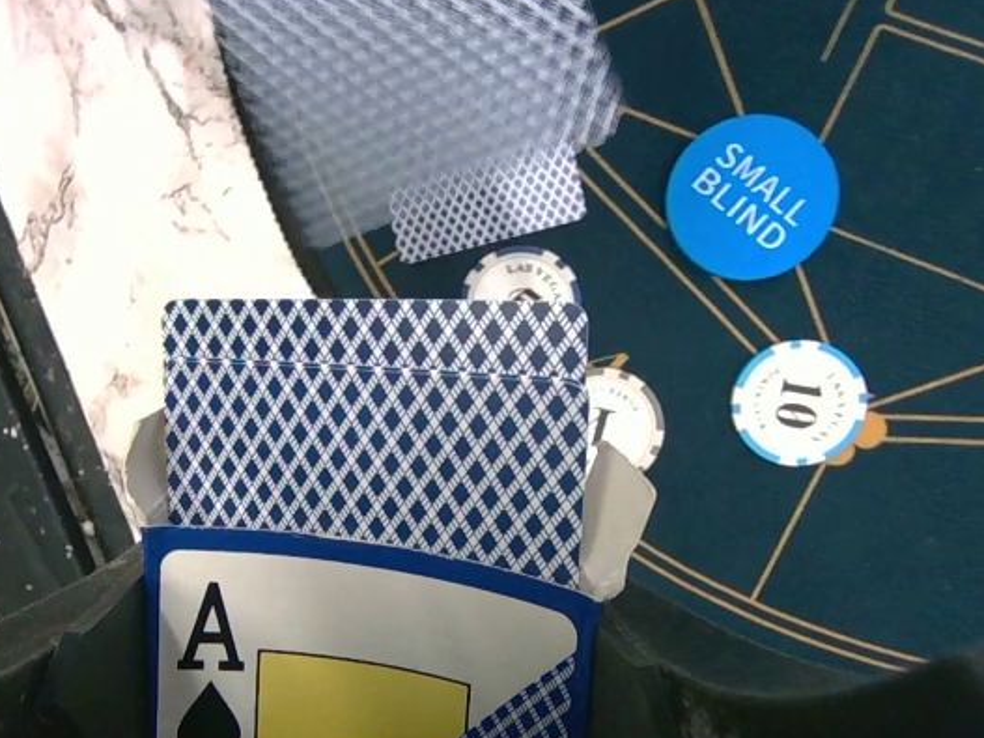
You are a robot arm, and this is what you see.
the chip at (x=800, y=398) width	4.0 centimetres
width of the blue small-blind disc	5.1 centimetres
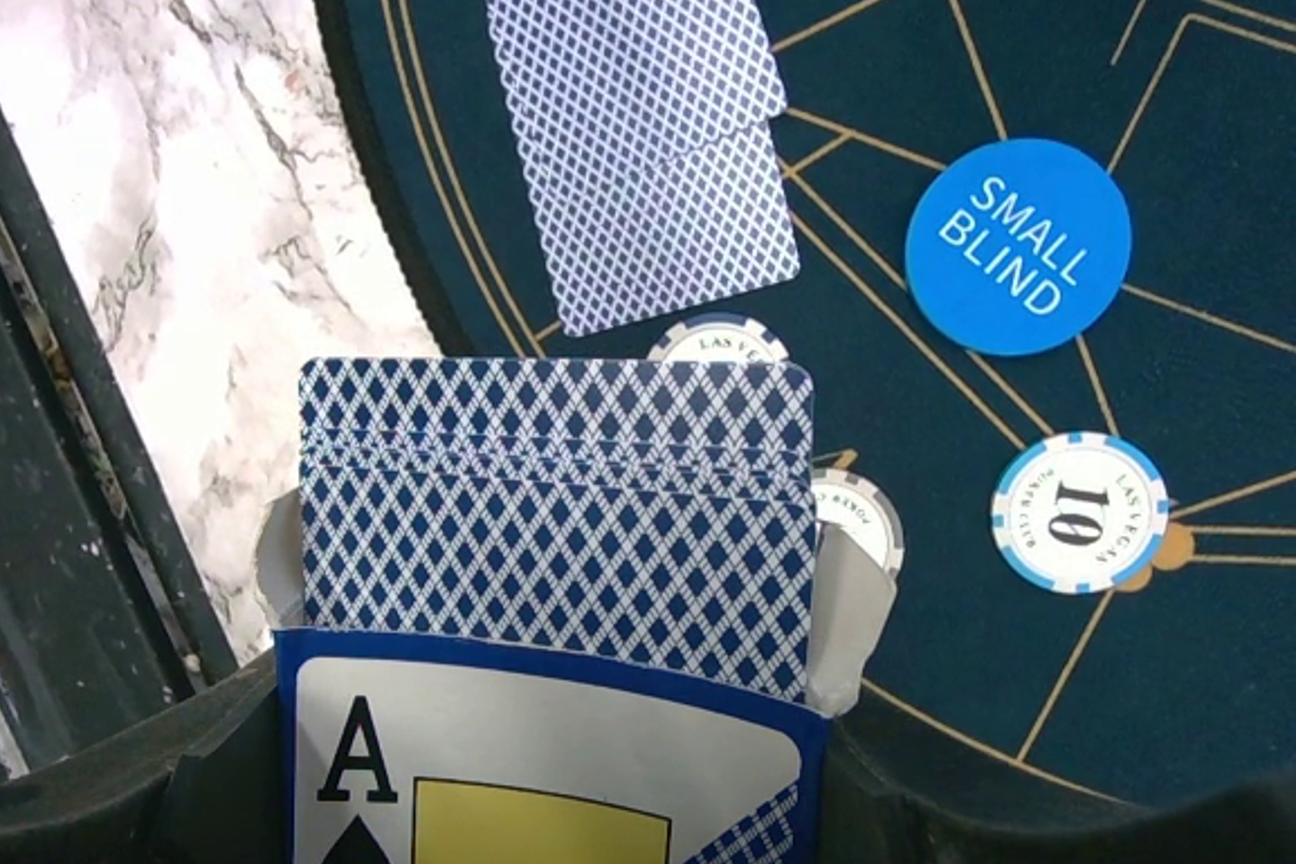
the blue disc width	5.1 centimetres
